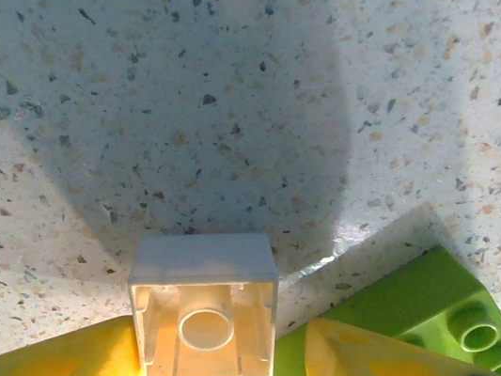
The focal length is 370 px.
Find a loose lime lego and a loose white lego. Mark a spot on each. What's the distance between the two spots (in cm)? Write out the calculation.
Loose lime lego: pixel (416, 302), depth ≈ 9.2 cm
Loose white lego: pixel (205, 306), depth ≈ 8.2 cm
Difference in the image plane ≈ 5.3 cm
Depth difference = 9.2 - 8.2 = 1.0 cm
Total distance = √(difference in the image plane² + depth difference²) = √(5.3² + 1.0²) = 5.4 cm
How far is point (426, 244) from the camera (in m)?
0.100
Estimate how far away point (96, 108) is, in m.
0.083
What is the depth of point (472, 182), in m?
0.092
